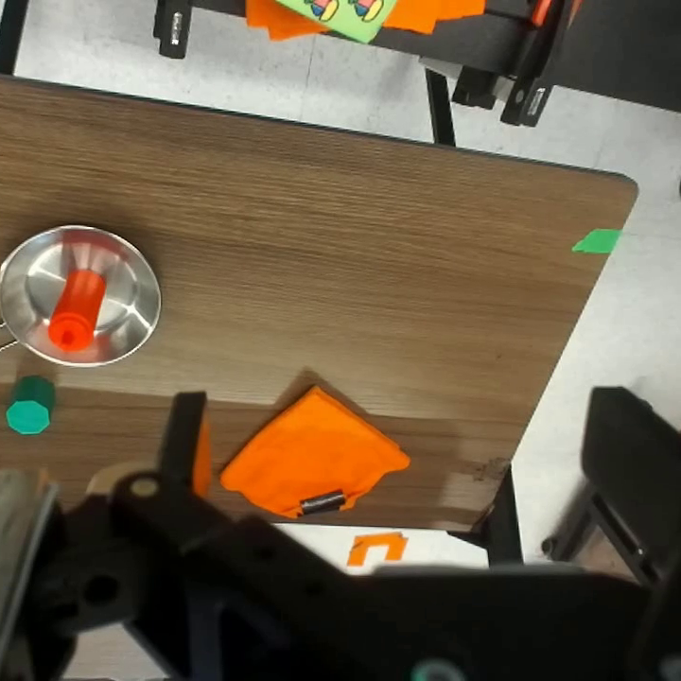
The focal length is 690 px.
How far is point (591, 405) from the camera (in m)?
0.16
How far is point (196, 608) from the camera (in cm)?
9.8
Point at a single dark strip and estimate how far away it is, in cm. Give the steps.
Position in the image: (323, 503)
Edges: (300, 511), (345, 498)
Size in pixels = sqrt((345 - 300)**2 + (511 - 498)**2) = 47 px
Actual size ~ 5.4 cm
Distance from the camera = focal length * actual size / size in pixels = 690 * 5.4 / 47 = 79.3 cm
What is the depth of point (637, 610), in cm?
9.0
